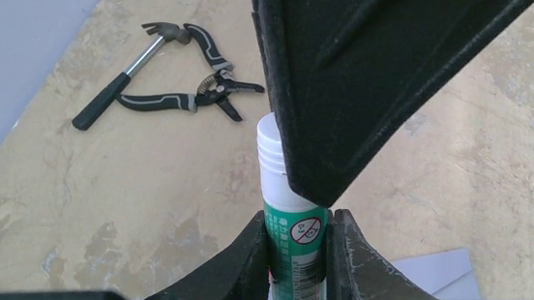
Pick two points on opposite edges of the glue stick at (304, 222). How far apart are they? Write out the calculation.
True size ≈ 1.8 cm
Opposite edges: (267, 226), (326, 221)
Size in pixels = √((326 - 267)² + (226 - 221)²) = 59 px
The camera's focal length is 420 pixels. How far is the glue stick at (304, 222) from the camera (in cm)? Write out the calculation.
Depth = focal length × true size / size in pixels = 420 × 1.8 / 59 = 12.8 cm
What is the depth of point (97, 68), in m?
0.51
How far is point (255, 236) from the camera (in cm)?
12.0
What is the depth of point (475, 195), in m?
0.36
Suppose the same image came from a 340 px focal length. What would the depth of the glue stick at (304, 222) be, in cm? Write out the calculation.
Depth = focal length × true size / size in pixels = 340 × 1.8 / 59 = 10.4 cm
